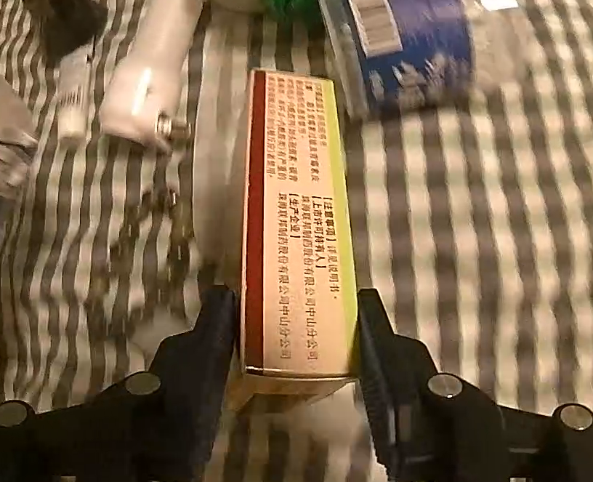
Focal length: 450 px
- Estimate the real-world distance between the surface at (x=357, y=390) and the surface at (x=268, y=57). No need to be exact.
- 182 mm
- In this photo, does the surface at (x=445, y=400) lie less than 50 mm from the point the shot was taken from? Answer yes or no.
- no
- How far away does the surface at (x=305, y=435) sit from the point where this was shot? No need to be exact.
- 187 mm
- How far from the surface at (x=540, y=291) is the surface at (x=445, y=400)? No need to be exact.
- 128 mm
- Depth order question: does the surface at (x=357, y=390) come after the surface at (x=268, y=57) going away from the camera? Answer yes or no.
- no
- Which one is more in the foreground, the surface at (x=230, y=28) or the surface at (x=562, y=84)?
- the surface at (x=562, y=84)
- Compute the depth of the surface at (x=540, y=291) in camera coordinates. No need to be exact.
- 176 mm
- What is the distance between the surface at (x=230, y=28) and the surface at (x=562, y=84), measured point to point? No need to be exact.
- 196 mm
